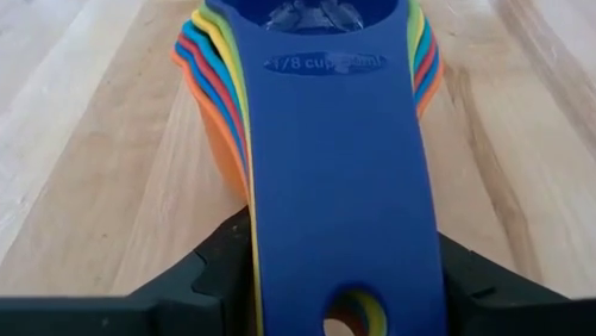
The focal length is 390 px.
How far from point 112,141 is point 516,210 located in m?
0.180

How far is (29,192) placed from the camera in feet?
0.540

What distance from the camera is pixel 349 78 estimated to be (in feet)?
0.292

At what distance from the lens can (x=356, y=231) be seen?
0.075 m

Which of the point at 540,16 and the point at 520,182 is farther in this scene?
the point at 540,16

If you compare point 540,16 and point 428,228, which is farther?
point 540,16

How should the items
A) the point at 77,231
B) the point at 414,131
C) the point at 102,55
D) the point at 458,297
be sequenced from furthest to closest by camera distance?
1. the point at 102,55
2. the point at 77,231
3. the point at 414,131
4. the point at 458,297

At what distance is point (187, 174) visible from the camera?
6.61 inches

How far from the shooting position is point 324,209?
0.077 meters

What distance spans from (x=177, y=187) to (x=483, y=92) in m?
0.155

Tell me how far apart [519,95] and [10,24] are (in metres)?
0.335

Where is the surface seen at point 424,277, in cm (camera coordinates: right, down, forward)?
(2.2, 1.9, 7.0)

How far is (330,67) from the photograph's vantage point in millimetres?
90

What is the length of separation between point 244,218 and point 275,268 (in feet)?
0.079

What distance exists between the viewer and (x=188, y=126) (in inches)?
7.41

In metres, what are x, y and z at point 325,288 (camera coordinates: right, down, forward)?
(0.005, 0.022, 0.072)

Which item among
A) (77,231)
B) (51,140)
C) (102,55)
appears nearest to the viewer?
(77,231)

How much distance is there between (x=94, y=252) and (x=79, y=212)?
0.023 m

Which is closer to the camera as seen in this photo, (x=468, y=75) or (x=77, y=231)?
(x=77, y=231)

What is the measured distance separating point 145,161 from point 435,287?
0.144 metres

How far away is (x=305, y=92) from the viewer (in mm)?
87

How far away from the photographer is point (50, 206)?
0.159 metres

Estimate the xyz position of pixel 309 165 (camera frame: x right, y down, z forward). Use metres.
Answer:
(0.002, -0.001, 0.081)
